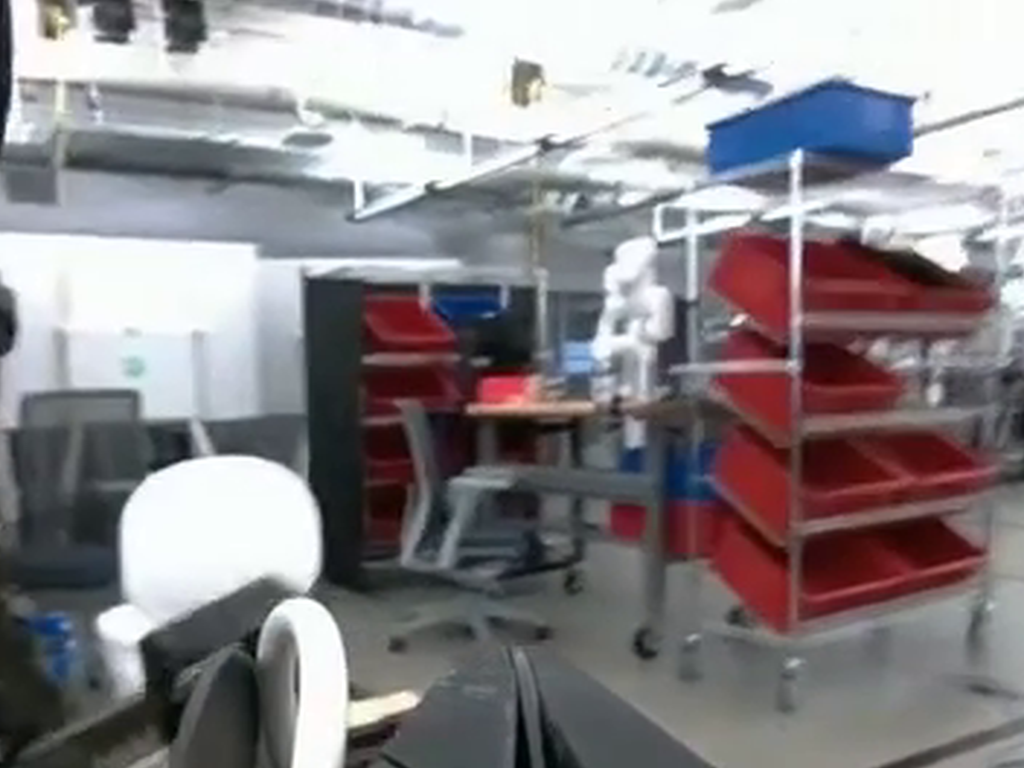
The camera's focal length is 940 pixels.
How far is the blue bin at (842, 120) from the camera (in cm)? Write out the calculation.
Actual size ≈ 60.2 cm
Edge pixels: (712, 131), (912, 120)
Size in pixels = sqrt((912 - 712)^2 + (131 - 120)^2) = 200 px
Depth = focal length * actual size / size in pixels = 940 * 60.2 / 200 = 282.9 cm
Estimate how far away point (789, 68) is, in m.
4.34
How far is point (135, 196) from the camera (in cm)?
509.1
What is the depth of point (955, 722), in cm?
281.9
